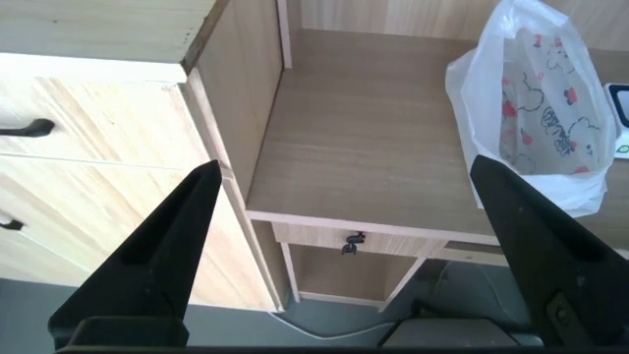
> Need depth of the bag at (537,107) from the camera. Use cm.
53.2 cm.
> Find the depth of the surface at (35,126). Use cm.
32.0 cm.
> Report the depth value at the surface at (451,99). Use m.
0.535 m.
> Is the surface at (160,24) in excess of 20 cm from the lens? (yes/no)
Yes.
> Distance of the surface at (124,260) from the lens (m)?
0.083 m.
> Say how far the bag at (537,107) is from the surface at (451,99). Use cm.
14.0 cm.
